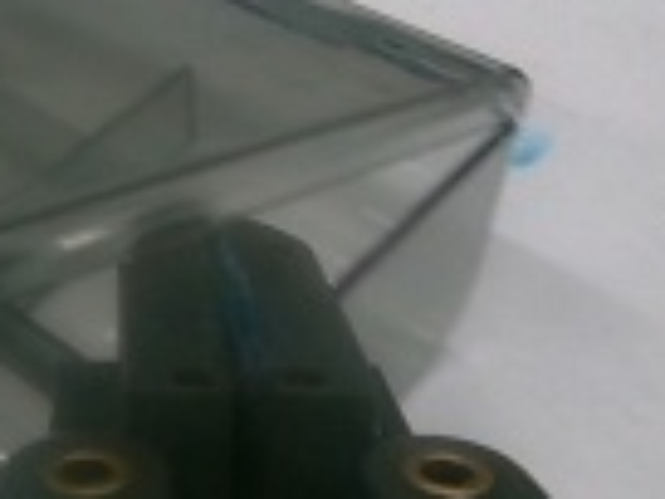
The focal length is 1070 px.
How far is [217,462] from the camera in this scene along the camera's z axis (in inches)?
3.10

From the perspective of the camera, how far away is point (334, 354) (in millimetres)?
84

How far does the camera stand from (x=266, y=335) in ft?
0.282

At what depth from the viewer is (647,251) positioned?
0.666 ft

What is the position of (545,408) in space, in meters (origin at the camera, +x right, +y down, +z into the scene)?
(0.032, 0.025, 0.177)

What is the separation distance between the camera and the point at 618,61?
0.798 ft

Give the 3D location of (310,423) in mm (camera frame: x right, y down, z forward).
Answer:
(-2, 13, 78)

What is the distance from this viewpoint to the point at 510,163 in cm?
21.8

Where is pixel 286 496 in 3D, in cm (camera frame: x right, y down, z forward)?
(-0.4, 1.8, 7.8)

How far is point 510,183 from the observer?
214 mm

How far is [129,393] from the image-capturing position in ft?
0.256

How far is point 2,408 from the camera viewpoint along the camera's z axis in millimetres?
168
